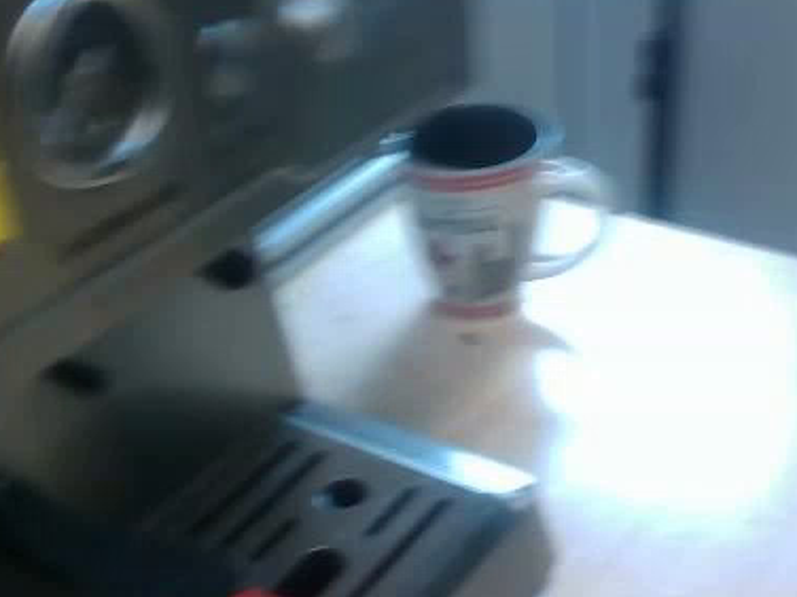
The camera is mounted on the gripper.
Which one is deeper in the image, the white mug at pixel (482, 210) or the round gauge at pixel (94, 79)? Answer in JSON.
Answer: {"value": "white mug"}
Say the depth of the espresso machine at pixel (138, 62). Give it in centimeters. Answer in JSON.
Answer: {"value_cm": 29.0}
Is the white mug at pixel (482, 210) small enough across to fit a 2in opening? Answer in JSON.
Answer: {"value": false}
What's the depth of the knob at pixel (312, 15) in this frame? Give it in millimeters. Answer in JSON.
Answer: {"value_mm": 329}
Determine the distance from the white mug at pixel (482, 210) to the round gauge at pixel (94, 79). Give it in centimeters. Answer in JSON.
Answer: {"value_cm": 39.1}
